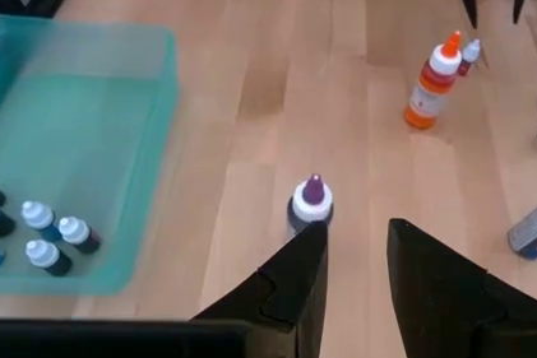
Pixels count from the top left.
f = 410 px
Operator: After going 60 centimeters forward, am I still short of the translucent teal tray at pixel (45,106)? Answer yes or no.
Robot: No
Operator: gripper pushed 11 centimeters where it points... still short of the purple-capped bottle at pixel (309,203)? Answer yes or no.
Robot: Yes
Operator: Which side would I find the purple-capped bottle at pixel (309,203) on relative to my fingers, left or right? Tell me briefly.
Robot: For the purple-capped bottle at pixel (309,203), it's left.
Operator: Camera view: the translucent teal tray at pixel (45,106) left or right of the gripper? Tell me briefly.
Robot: My answer: left.
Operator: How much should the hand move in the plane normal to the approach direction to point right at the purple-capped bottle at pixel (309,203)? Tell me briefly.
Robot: Move the gripper 1.8 centimeters left and 6.8 centimeters down.
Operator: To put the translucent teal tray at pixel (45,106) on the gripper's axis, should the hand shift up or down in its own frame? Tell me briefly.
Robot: It's down in the gripper's frame.
